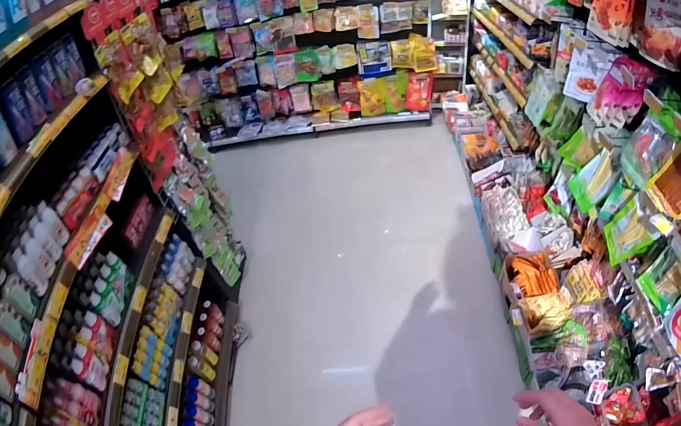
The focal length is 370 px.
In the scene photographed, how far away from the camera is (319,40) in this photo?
2.366 meters

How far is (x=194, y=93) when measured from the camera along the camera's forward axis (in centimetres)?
252.8

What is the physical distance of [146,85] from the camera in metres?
1.088

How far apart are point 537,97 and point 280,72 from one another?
1.741 metres

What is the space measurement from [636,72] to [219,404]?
209.2 cm

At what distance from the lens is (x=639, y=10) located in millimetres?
747

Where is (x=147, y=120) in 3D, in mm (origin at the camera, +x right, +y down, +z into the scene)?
(-693, -302, 1122)

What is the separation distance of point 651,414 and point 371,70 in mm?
2618

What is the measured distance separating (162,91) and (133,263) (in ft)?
2.027

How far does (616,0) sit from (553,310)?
1171 millimetres

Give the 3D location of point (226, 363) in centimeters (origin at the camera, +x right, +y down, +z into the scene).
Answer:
(-55.9, 68.0, 153.9)

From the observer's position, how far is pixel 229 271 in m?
1.757

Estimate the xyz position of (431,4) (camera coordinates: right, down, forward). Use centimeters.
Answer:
(56.4, -145.9, 220.1)

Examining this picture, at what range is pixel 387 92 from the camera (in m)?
2.600

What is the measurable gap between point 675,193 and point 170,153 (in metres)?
1.705

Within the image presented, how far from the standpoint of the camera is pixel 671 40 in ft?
2.160

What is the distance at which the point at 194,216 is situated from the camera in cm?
143.8

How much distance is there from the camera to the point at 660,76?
77.9 centimetres
